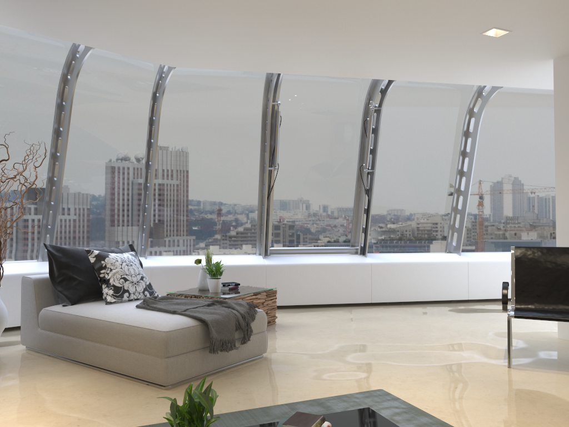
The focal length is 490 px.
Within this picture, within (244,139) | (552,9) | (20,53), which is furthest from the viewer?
(244,139)

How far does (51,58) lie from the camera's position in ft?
17.9

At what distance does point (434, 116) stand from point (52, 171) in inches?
207

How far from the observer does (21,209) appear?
16.1 ft

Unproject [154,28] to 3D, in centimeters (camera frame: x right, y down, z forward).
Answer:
(-115, -163, 435)

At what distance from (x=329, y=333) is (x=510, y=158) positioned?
4.44 m

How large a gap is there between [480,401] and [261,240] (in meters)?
4.37

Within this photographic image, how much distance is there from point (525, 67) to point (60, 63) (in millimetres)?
5180

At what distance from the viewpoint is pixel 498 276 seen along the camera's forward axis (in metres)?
7.51

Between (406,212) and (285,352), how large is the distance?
385 centimetres

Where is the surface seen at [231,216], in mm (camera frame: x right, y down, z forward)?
(-758, 36, 7116)

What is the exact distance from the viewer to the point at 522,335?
205 inches

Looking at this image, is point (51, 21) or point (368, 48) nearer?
point (51, 21)

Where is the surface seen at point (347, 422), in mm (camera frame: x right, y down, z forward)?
(307, 1017, 2402)

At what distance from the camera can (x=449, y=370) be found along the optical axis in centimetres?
393

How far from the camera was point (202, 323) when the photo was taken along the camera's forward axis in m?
3.76

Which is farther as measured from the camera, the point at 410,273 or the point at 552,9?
the point at 410,273

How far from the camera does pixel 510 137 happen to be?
7.62 meters

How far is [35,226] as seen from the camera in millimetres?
5955

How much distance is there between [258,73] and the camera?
642 cm

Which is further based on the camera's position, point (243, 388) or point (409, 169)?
point (409, 169)

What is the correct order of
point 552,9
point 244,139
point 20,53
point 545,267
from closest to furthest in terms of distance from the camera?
point 552,9 → point 545,267 → point 20,53 → point 244,139

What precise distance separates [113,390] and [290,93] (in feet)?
14.9
